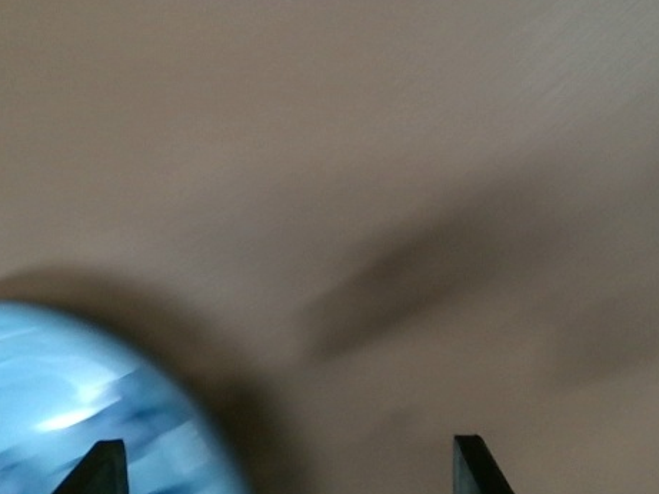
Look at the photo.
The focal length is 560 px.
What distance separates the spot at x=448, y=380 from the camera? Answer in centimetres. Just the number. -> 19.4
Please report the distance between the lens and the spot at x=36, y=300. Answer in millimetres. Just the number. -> 229
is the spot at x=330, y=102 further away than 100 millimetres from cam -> Yes
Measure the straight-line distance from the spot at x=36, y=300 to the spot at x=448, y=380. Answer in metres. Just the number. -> 0.169
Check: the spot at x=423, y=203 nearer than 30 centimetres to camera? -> Yes
